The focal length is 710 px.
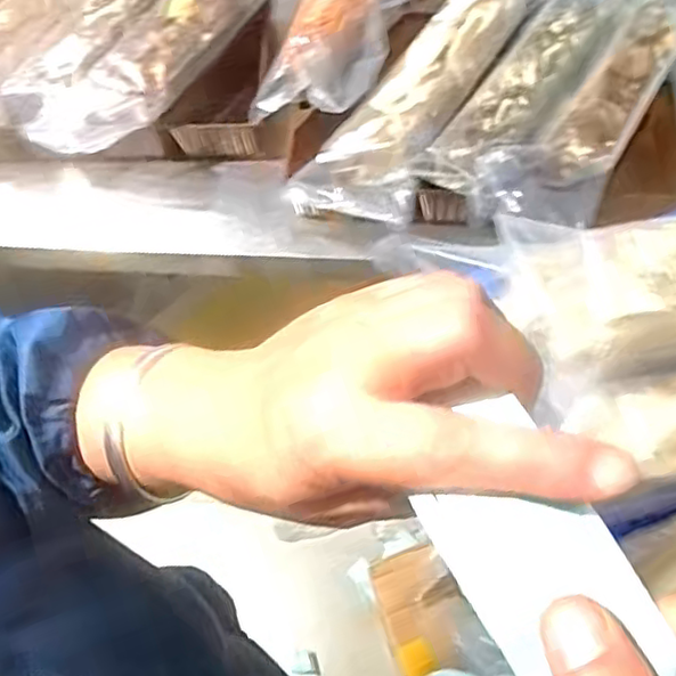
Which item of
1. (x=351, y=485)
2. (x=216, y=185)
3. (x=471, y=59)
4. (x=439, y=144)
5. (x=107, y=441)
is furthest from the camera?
(x=216, y=185)

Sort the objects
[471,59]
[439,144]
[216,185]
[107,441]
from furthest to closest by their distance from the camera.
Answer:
[216,185], [471,59], [439,144], [107,441]

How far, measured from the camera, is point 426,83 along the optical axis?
30.66 inches

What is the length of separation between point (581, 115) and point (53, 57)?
2.028ft

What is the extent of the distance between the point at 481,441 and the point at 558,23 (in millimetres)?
803

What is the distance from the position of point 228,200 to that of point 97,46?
237 millimetres

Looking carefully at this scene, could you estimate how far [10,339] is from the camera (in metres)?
0.309

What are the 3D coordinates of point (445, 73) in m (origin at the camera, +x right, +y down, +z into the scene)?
(0.121, -0.296, 0.795)

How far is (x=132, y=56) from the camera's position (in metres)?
0.831

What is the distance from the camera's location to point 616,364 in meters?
0.383

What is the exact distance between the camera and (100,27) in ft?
2.915

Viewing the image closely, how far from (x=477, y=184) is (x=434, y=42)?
17.9 centimetres

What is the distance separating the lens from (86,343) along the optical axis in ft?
1.039

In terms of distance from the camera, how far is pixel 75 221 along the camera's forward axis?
2.937 feet

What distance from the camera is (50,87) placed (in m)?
0.857

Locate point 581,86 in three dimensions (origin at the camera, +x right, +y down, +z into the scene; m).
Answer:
(0.271, -0.279, 0.775)

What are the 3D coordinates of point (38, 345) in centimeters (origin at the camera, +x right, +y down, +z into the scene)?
(-12.4, 0.4, 30.3)

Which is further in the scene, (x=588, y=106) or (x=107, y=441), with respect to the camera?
(x=588, y=106)

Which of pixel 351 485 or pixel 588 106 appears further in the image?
pixel 588 106

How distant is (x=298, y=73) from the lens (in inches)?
32.65

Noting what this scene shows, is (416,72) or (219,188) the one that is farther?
(219,188)

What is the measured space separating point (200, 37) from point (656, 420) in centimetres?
70.6

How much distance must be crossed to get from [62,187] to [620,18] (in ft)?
2.345
